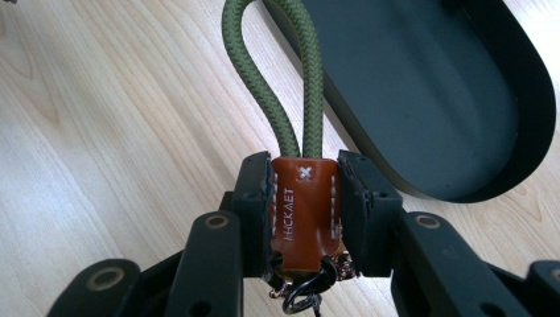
Query: How far into the scene is pixel x=132, y=151, counting from the camera? Roughly is fine. Spell it out.
Result: twenty-two centimetres
Query: distance from camera to pixel x=79, y=65? Roughly is fine. Spell it out.
Result: twenty-two centimetres
Query: How far is pixel x=119, y=193 from me, looking through this camera? Roughly is fine. Spell it out.
Result: twenty-one centimetres
Query: What depth would a depth sensor at the camera report for pixel x=102, y=208? Roughly is fine. Spell it out.
Result: twenty-one centimetres
Query: Does pixel x=28, y=233 or pixel x=453, y=82 sit farther from the camera?
Result: pixel x=453, y=82
